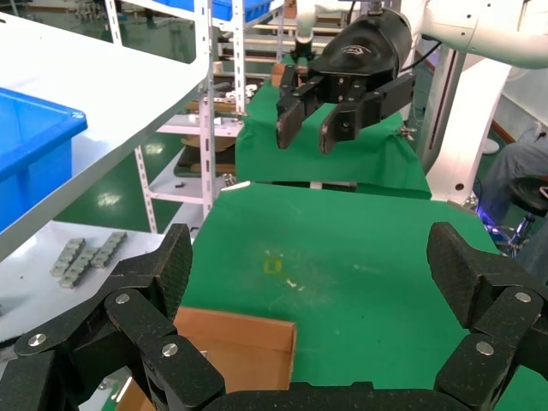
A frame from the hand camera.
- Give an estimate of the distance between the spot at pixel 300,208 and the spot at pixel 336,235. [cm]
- approx. 11.9 cm
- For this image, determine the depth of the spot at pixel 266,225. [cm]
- approx. 78.0 cm
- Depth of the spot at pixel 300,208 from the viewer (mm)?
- approx. 843 mm
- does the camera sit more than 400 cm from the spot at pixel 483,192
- no
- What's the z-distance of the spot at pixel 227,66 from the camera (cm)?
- approx. 213.2 cm
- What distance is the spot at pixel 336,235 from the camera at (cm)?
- approx. 76.1 cm
